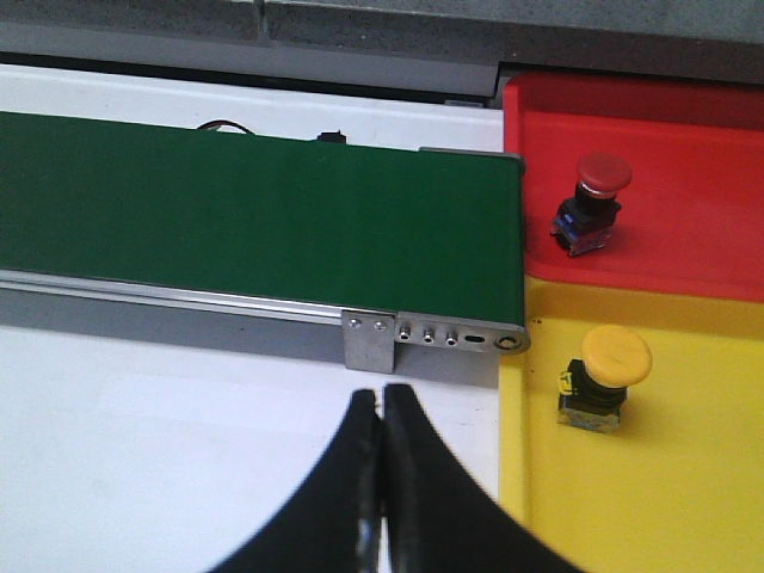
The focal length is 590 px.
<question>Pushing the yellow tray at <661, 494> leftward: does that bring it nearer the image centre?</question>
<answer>yes</answer>
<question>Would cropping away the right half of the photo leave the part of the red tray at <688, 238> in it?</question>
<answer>no</answer>
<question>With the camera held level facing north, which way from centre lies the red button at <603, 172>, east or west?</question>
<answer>east</answer>
